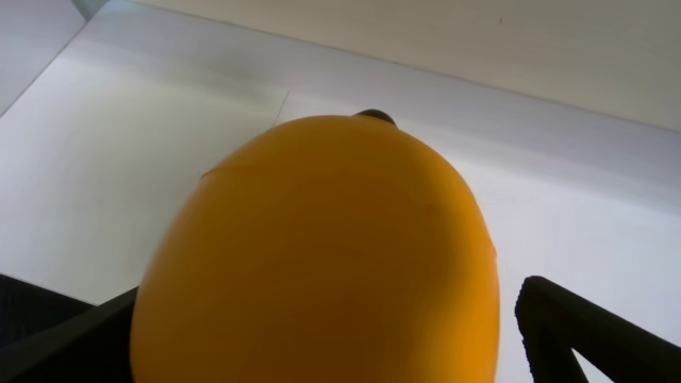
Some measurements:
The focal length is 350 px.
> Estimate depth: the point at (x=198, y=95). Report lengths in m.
0.218 meters
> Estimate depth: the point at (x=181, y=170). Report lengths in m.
0.193 meters
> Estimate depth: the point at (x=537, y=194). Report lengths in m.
0.190 meters
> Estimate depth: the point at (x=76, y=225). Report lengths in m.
0.178 meters
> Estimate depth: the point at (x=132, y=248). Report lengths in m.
0.173 meters
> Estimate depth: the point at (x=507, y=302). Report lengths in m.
0.164 meters
